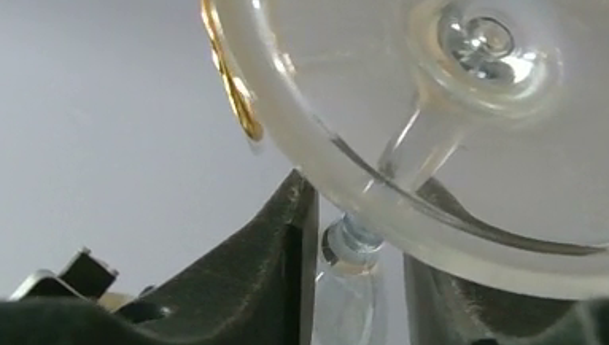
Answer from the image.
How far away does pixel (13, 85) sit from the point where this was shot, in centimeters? Roughly 68.4 cm
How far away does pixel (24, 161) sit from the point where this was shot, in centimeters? Roughly 69.5 cm
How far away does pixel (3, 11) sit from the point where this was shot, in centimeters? Roughly 67.4 cm
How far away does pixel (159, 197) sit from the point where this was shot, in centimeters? Roughly 68.8 cm
